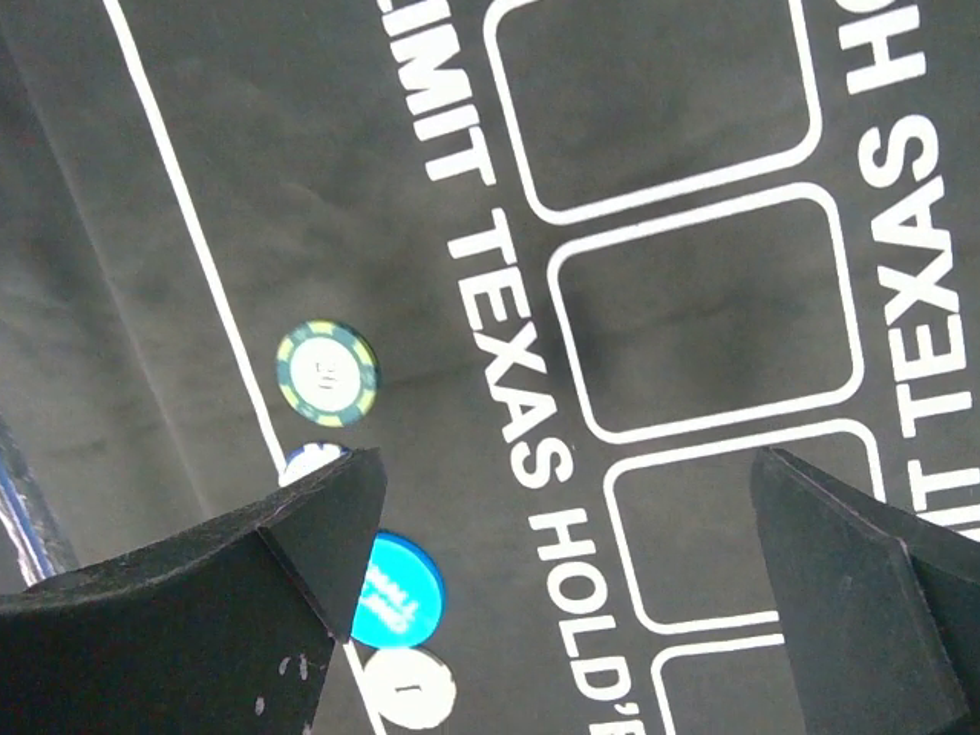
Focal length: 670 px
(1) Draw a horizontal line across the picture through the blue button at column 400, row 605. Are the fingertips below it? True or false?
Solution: false
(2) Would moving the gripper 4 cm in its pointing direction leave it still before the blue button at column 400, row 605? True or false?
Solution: false
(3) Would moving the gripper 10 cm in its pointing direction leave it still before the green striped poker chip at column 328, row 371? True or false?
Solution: false
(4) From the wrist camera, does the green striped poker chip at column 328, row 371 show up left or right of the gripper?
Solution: left
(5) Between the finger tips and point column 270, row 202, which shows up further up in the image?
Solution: point column 270, row 202
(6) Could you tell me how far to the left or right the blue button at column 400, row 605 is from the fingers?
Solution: left by 6.7 cm
